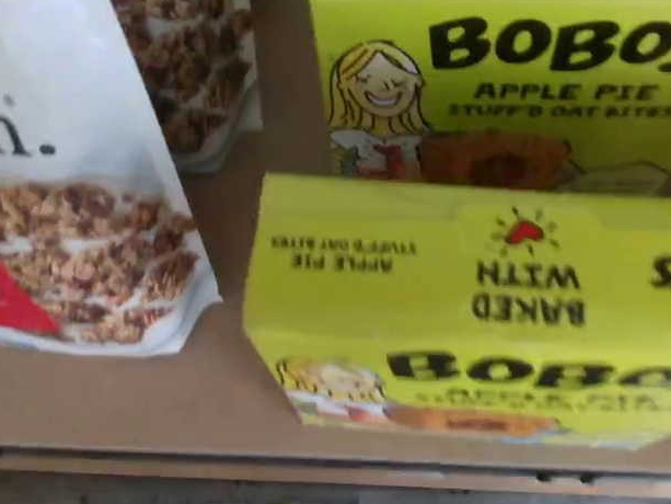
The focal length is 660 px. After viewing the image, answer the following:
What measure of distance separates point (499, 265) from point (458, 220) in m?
0.017

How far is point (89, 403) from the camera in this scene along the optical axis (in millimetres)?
330

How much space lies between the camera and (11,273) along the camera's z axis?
10.07 inches

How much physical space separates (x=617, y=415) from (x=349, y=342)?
0.112m

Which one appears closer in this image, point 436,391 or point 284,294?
point 284,294

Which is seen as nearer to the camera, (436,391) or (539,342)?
(539,342)

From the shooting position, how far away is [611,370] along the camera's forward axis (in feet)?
0.593

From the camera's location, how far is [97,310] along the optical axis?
11.11 inches

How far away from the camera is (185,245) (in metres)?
0.285

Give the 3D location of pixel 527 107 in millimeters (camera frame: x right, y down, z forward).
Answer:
(76, -57, 261)

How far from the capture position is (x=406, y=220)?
186mm

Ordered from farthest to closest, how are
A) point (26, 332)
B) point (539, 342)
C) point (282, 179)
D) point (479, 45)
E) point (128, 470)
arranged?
point (128, 470) > point (26, 332) > point (479, 45) > point (282, 179) > point (539, 342)

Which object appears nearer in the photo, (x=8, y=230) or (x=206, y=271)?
(x=8, y=230)

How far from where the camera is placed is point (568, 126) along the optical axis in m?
0.271

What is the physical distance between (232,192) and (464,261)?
0.209 meters

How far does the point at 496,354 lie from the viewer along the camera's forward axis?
7.04 inches

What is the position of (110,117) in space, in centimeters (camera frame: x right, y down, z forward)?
(-6.9, -4.1, 20.5)

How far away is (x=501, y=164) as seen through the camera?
0.299m

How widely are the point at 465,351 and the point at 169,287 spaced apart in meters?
0.159

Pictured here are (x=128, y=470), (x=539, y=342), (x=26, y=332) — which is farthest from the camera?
(x=128, y=470)

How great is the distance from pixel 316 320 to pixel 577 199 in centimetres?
8.1

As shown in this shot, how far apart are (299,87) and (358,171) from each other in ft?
0.315

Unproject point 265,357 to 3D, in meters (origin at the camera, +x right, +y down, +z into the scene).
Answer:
(-0.022, 0.033, 0.208)
